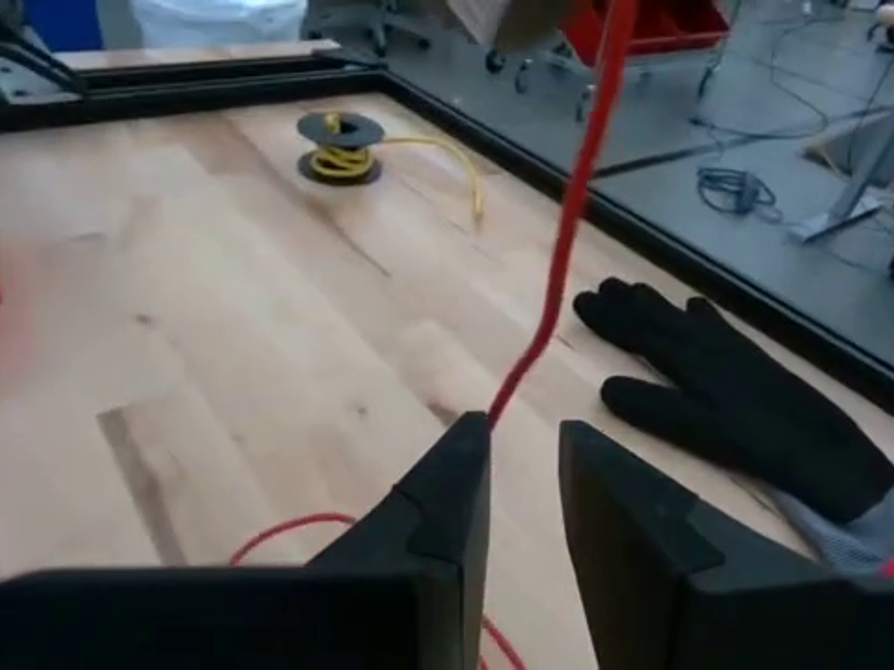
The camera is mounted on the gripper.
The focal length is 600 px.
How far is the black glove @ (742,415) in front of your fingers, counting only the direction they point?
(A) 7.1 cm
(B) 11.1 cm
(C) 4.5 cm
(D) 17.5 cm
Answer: (D) 17.5 cm
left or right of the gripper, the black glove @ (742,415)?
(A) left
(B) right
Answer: (B) right
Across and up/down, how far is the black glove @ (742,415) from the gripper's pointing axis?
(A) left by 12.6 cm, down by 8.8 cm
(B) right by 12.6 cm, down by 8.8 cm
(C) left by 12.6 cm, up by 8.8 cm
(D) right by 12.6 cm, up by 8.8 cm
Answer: (B) right by 12.6 cm, down by 8.8 cm
